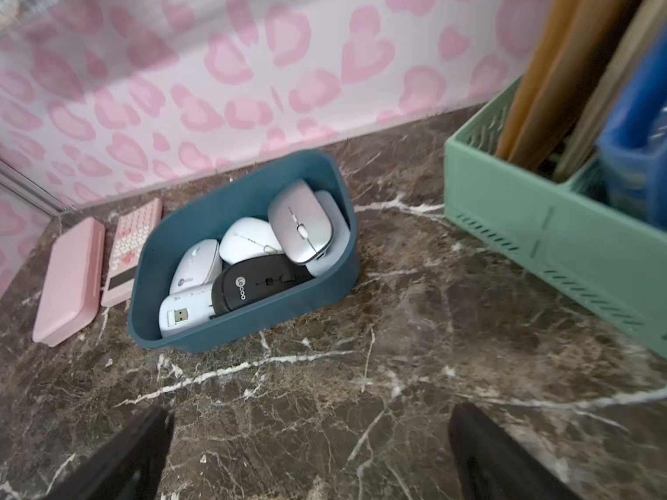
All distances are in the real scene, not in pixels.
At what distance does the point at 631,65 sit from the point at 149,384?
44.4 centimetres

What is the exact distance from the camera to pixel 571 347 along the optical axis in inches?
8.91

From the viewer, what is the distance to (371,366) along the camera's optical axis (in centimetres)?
25.6

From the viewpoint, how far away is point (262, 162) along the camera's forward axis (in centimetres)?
45.8

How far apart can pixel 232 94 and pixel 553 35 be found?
389 mm

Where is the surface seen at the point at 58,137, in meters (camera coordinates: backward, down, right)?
(-0.488, -0.189, -0.495)

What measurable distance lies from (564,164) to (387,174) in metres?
0.171

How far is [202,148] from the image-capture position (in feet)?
1.623

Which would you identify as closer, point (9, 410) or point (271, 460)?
point (271, 460)

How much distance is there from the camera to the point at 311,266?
289mm

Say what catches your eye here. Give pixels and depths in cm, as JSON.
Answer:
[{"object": "silver mouse", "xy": [300, 223], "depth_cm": 29.4}, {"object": "mint-green file rack", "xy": [549, 245], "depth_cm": 22.4}, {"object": "black mouse", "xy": [256, 282], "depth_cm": 27.7}, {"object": "box", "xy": [252, 318], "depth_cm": 25.9}]

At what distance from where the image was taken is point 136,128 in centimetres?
46.8

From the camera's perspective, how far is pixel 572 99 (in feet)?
0.661

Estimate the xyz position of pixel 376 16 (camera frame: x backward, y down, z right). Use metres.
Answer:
(-0.345, -0.248, 0.047)

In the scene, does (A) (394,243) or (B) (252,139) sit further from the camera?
(B) (252,139)

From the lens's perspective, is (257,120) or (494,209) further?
(257,120)

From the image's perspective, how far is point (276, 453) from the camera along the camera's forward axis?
241 millimetres

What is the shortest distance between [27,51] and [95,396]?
1.475 feet
